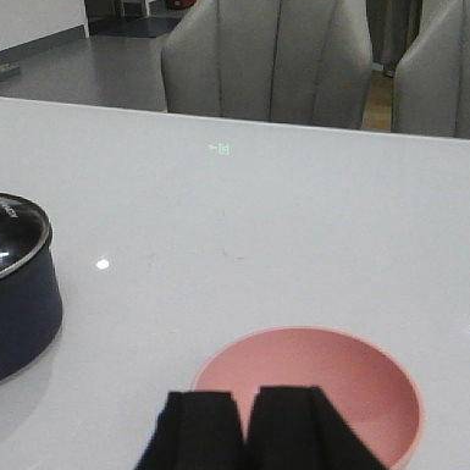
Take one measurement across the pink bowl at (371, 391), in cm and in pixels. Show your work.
True size ≈ 13.0 cm
Opposite edges: (212, 357), (422, 418)
Size in the image = sqrt((422 - 212)^2 + (418 - 357)^2) = 219 px
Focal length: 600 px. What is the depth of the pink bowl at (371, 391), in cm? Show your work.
Distance = focal length * true size / size in the image = 600 * 13.0 / 219 = 35.6 cm
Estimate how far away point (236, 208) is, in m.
0.692
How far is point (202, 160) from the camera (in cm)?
81.8
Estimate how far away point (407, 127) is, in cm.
119.3
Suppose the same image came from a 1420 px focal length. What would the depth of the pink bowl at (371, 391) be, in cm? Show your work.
Distance = focal length * true size / size in the image = 1420 * 13.0 / 219 = 84.3 cm
